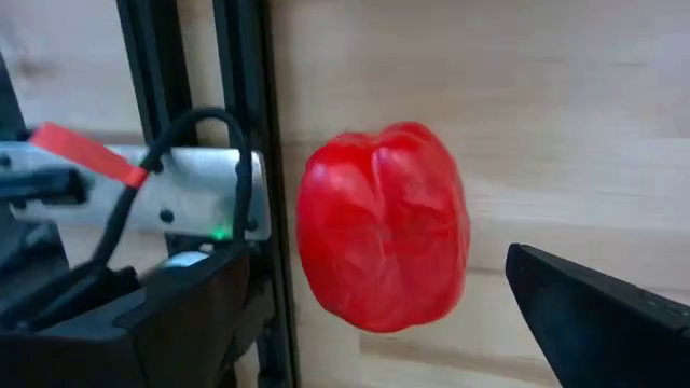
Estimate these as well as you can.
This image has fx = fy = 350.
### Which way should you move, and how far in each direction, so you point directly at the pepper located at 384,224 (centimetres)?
0.3 centimeters to the right, then 0.1 centimeters up

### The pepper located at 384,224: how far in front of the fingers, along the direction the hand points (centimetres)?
roughly 2.3 centimeters

